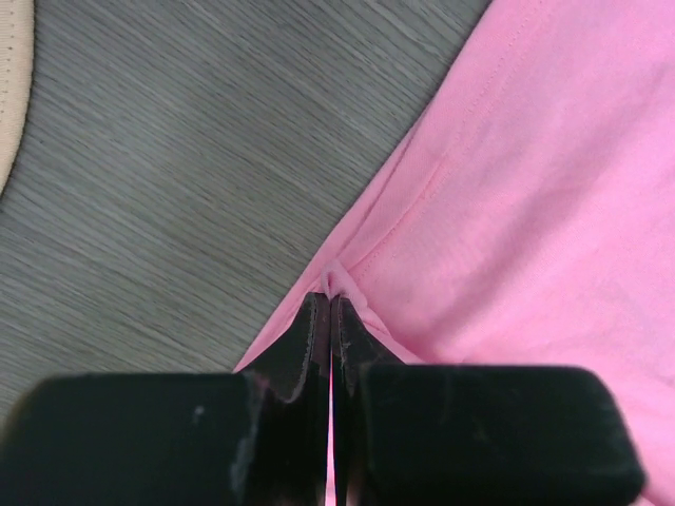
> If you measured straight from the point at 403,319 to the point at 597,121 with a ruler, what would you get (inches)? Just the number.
4.2
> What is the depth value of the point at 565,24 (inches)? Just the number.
5.8
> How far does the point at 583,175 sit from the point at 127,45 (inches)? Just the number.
6.8
